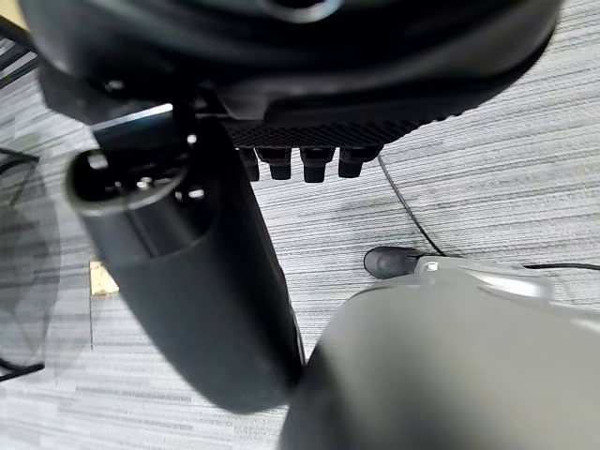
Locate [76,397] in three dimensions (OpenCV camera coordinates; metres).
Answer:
(-0.763, 0.558, 0.976)

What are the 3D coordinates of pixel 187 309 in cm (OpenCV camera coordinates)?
(-2.4, 1.6, 6.1)

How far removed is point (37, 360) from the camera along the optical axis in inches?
42.03

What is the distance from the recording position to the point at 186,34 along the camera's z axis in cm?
4.5

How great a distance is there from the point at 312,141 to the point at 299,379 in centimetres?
7.4

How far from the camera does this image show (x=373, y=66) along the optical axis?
2.04 inches

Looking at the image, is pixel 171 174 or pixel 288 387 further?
pixel 288 387

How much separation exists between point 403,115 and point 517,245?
634 mm

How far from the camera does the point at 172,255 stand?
2.11 inches

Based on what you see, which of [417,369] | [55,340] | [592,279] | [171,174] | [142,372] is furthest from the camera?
[55,340]

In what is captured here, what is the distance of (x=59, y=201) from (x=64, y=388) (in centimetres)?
68.3

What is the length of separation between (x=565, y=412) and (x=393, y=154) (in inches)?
25.09

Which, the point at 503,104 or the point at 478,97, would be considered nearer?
the point at 478,97

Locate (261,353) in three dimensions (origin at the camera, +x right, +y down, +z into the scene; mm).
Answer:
(-10, 31, 75)

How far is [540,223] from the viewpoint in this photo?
0.544 metres

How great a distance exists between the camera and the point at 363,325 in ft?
0.355

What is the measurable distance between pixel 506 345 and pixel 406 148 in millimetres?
622

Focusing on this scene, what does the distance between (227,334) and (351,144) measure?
6.4 centimetres

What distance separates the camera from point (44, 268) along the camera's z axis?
3.570 feet

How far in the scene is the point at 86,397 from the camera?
0.958m

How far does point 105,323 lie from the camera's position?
3.106ft

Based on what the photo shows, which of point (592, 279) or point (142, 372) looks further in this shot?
point (142, 372)

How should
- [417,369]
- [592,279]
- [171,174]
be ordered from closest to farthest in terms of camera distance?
[171,174] → [417,369] → [592,279]
